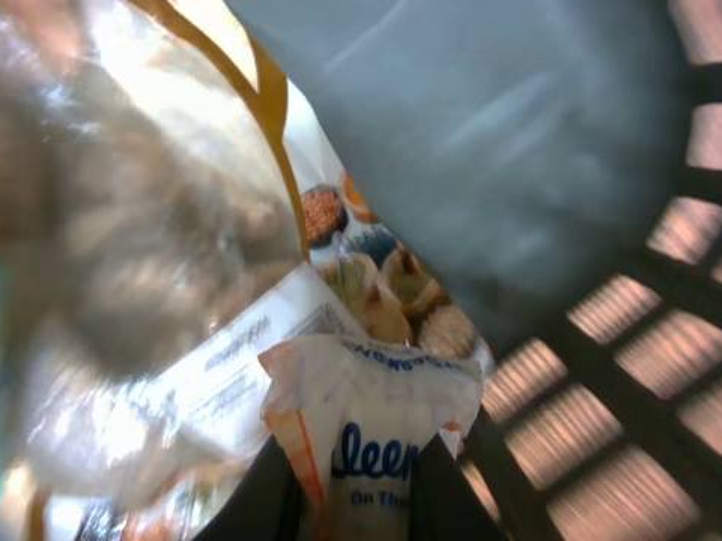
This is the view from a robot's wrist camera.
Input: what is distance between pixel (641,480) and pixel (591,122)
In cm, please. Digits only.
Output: 9.2
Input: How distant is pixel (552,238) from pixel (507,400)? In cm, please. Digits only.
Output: 5.0
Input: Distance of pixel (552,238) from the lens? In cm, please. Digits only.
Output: 14.8
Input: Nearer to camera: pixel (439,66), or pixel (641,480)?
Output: pixel (641,480)
